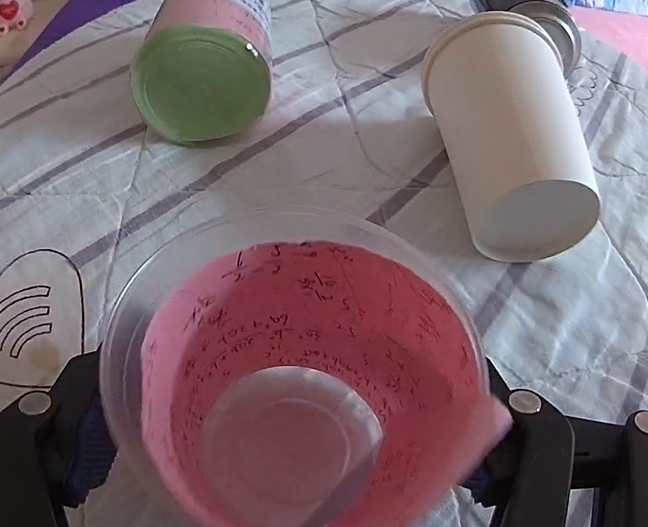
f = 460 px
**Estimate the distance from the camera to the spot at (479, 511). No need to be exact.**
About 117 mm

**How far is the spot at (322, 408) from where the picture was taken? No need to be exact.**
About 124 mm

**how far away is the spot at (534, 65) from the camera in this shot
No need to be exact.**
About 165 mm

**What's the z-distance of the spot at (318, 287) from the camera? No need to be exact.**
About 95 mm

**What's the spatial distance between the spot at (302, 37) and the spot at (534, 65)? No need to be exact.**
About 183 mm

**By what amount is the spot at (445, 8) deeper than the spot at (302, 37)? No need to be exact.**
About 51 mm

